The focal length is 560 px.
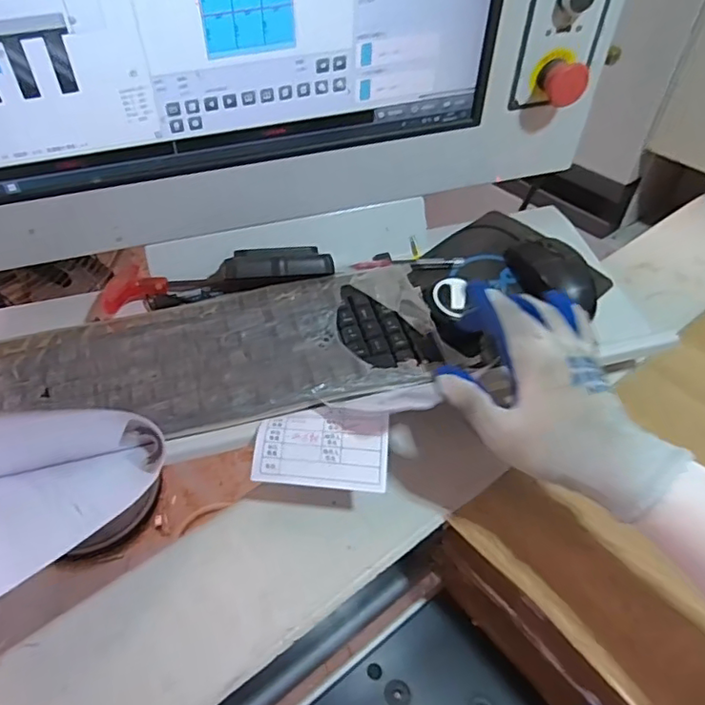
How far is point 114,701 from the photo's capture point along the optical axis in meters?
0.377

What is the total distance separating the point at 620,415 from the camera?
1.297ft

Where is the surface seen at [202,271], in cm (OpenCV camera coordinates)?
(-15.6, -8.4, 57.0)

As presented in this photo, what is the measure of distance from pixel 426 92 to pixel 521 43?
0.300ft

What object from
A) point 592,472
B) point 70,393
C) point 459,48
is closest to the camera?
point 592,472

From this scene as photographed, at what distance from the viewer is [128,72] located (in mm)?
435

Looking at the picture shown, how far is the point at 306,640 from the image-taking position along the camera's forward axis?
0.519 metres

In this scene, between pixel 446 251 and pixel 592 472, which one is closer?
pixel 592 472

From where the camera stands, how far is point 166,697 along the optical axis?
38.5 centimetres

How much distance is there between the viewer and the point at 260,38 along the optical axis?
1.476 ft

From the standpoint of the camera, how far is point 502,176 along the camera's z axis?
24.70 inches

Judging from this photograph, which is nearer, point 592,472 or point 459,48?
point 592,472

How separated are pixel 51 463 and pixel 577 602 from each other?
0.420 metres

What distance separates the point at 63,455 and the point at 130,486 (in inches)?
2.54

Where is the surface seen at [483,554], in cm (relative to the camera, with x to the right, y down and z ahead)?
(10.2, 16.0, 46.4)

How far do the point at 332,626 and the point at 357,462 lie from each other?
19.0cm

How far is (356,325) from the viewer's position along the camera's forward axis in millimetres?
526

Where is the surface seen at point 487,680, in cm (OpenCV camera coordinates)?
(11.3, 28.2, 50.4)

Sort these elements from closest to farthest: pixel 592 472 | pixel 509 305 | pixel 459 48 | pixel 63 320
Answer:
1. pixel 592 472
2. pixel 509 305
3. pixel 459 48
4. pixel 63 320

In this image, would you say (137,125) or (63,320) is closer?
(137,125)

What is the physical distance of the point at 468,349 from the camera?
533 millimetres

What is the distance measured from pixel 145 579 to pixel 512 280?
1.472ft

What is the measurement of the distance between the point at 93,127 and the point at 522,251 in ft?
1.381
